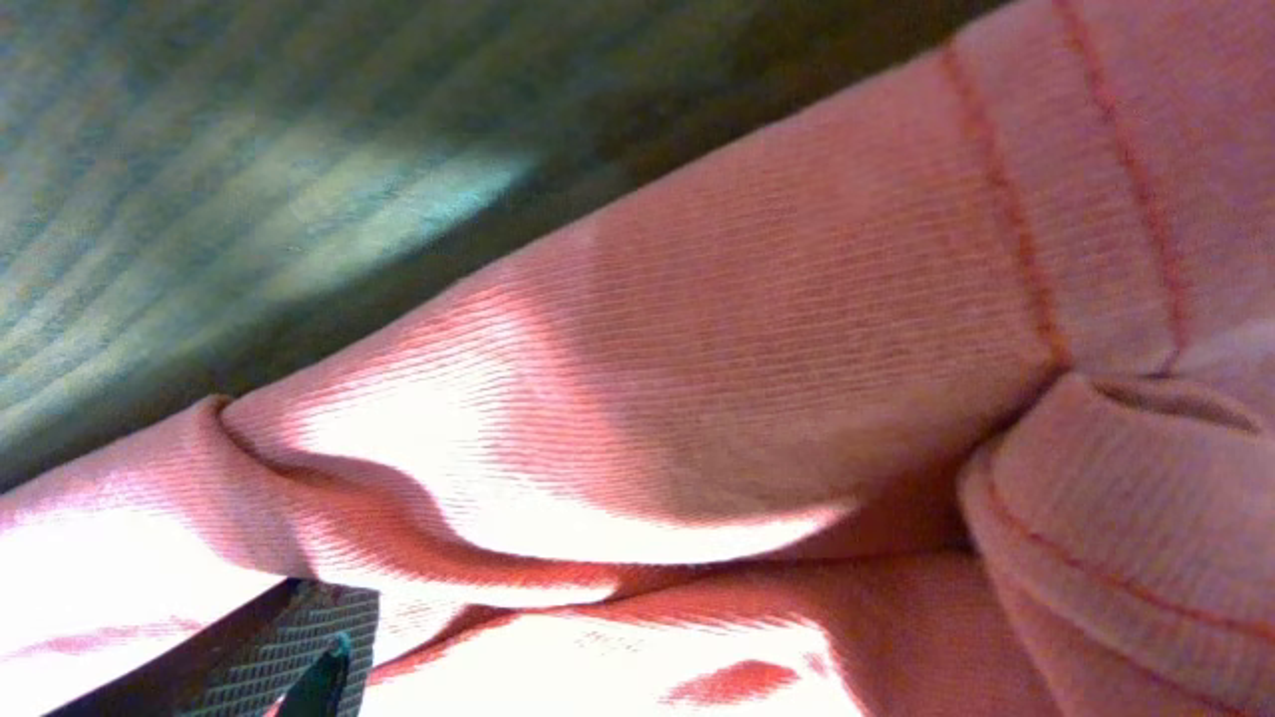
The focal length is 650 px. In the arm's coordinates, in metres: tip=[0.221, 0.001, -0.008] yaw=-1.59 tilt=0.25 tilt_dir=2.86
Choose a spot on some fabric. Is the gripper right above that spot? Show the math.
Fabric: at (887, 349)
Where the gripper would land: (630, 593)
Offset right in the image ~ 0.024 m
Offset up in the image ~ 0.049 m
Image right, in the arm's axes = (cos(yaw), sin(yaw)) = (cos(-1.59), sin(-1.59)) = (-0.019, -1.000)
Image up, in the arm's axes = (-sin(yaw), cos(yaw)) = (1.000, -0.019)
Move = offset right * image right + offset up * image up = 0.024 * (-0.019, -1.000) + 0.049 * (1.000, -0.019) = (0.049, -0.025) m
New position = tip + move = (0.221, 0.001) + (0.049, -0.025) = (0.270, -0.024) m
Distance to move = sqrt(0.049**2 + (-0.025)**2) = 0.055 m
Lined up (within 0.02 m)? 0.055 >= 0.02, so no
